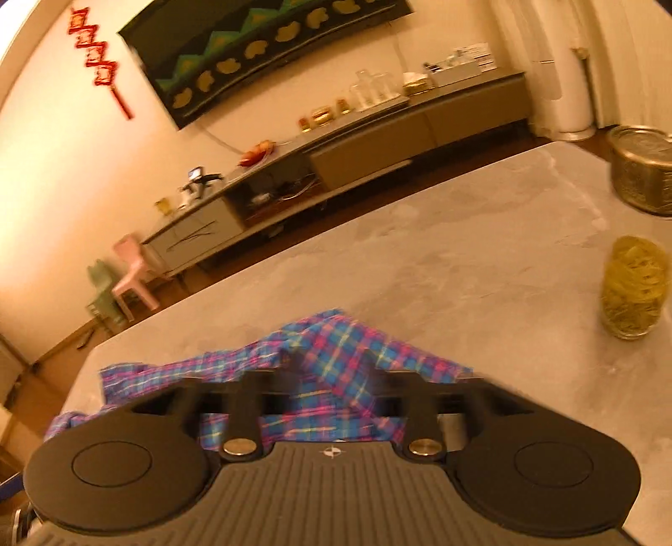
Operator: What's the z-distance of the table at x=462, y=261 from the camera, in feet? Answer in a sentence.
Robot: The camera sees the table at x=462, y=261 at a depth of 1.1 ft.
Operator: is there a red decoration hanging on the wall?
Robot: yes, there's a red one hanging on the wall at the upper left.
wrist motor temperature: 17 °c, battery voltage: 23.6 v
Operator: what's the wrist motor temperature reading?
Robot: the wrist motor temperature is 17 °c.
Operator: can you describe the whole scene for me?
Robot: a gripper is over a pale stone-look table with a checkered cloth on it, and a jar and a metal container sit over on the right. behind the table there's a long low cabinet with small items on top and a big screen on the wall above it. two small chairs, one pink and one green, are off to the left.
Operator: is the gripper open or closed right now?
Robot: it's open, with a gap between the two jaws.
